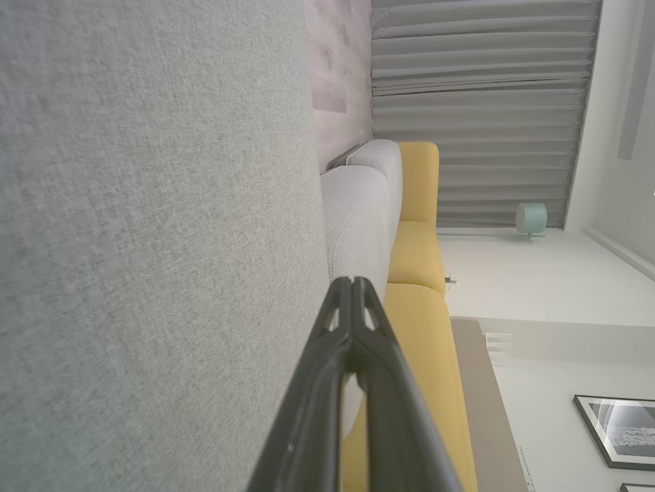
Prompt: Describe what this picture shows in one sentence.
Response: A sideways view of a room shows a dark gripper in front of a grey fabric surface, with yellow and light grey seating, a long grey curtain and framed pictures on a white wall beyond.

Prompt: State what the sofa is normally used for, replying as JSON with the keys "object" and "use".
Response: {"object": "sofa", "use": "sitting or lounging on"}

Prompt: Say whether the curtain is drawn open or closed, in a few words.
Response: Drawn closed

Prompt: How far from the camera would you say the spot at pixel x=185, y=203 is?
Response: 166mm

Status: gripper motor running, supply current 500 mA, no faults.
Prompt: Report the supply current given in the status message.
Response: The supply current is 500 mA.

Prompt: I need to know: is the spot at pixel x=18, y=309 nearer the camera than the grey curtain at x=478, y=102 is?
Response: Yes

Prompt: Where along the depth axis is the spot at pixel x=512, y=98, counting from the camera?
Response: 3206mm

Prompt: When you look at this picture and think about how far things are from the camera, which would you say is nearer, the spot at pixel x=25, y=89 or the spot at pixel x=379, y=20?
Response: The spot at pixel x=25, y=89

